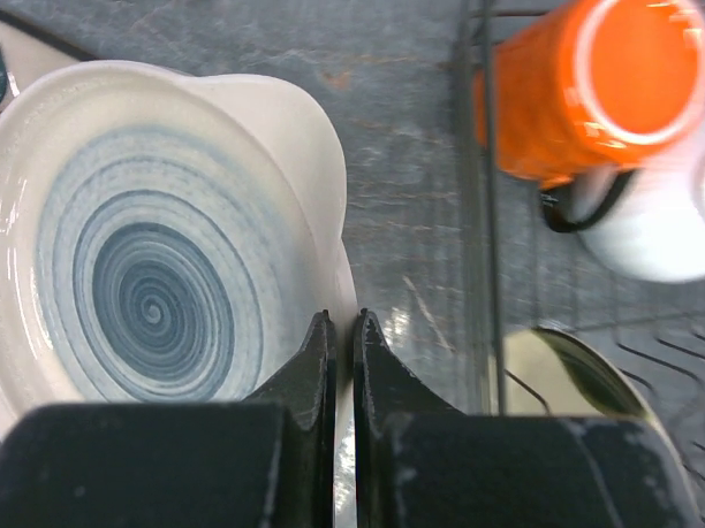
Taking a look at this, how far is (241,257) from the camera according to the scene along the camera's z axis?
0.517 ft

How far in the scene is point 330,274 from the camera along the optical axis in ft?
0.474

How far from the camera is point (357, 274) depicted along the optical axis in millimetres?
302

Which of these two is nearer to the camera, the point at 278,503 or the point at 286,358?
the point at 278,503

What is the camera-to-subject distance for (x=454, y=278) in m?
0.312

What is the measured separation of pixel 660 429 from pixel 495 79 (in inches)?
7.50

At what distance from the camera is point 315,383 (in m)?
0.088

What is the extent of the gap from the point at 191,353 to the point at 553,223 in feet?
0.707

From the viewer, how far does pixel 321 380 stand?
8.9cm

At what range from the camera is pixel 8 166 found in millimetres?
160

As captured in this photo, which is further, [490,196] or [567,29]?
[490,196]

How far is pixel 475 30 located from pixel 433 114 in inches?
2.44

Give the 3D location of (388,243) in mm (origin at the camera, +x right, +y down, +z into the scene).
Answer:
(24, -14, 303)

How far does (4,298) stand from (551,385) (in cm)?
27.6

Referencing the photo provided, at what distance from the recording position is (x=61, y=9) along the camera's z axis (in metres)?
0.260

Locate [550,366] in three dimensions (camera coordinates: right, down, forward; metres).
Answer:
(0.117, 0.061, 0.266)

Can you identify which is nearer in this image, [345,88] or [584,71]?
[584,71]
